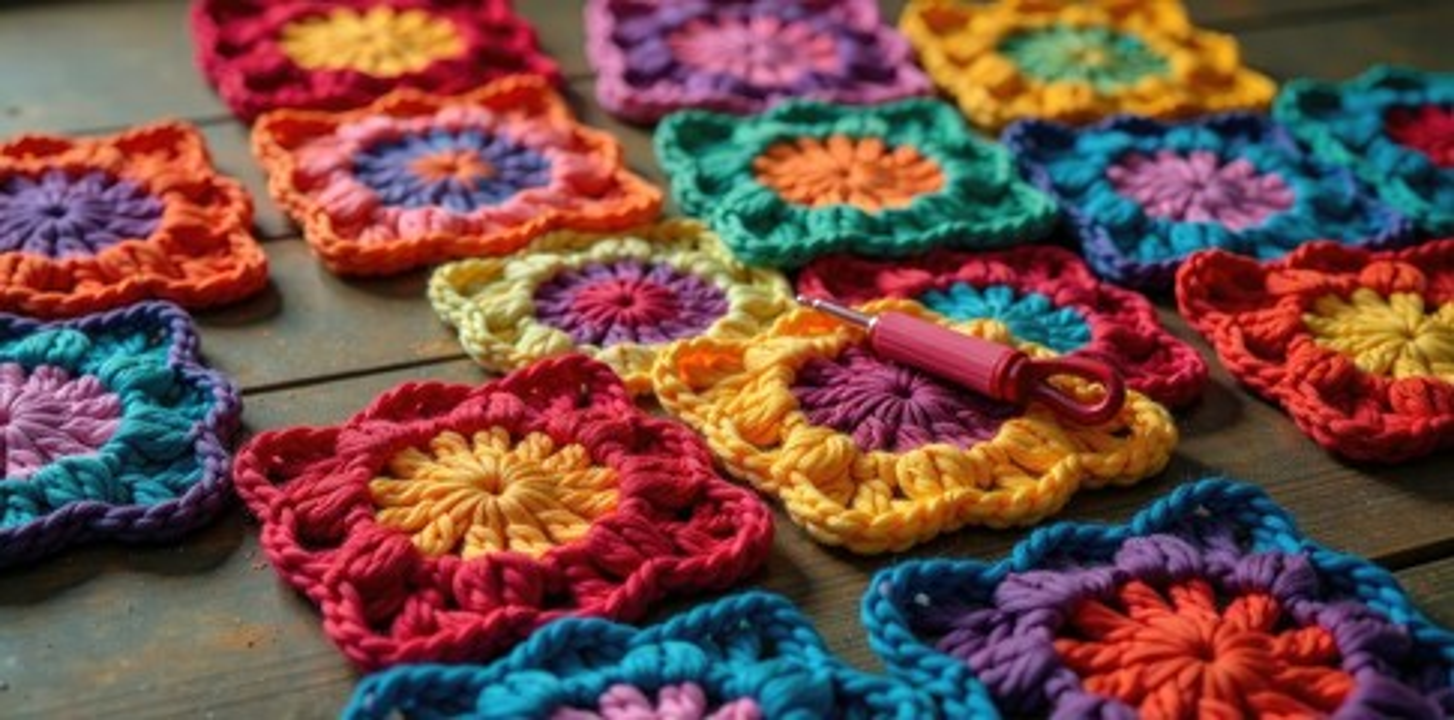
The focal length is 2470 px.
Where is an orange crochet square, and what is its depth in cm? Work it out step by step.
Location: (445, 175)
Edge pixels: (271, 178), (658, 190)
Span in the image = sqrt((658 - 271)^2 + (190 - 178)^2) = 387 px
Real span: about 11.9 cm
Depth = focal length * real span / span in the image = 2470 * 11.9 / 387 = 76.0 cm
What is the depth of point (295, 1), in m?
0.85
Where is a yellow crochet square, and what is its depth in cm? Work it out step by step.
Location: (894, 433)
Edge pixels: (661, 397), (1158, 469)
Span in the image = sqrt((1158 - 661)^2 + (469 - 397)^2) = 502 px
Real span: about 13.4 cm
Depth = focal length * real span / span in the image = 2470 * 13.4 / 502 = 65.9 cm
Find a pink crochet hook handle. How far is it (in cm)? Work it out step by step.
Location: (984, 364)
Edge pixels: (798, 301), (1122, 403)
Span in the image = sqrt((1122 - 798)^2 + (403 - 301)^2) = 340 px
Real span: about 9.1 cm
Depth = focal length * real span / span in the image = 2470 * 9.1 / 340 = 66.1 cm
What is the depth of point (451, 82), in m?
0.81
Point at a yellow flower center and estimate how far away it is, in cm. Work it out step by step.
Location: (493, 493)
Edge pixels: (373, 496), (616, 490)
Span in the image = sqrt((616 - 373)^2 + (496 - 490)^2) = 243 px
Real span: about 6.2 cm
Depth = focal length * real span / span in the image = 2470 * 6.2 / 243 = 63.0 cm
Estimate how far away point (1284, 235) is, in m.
0.76
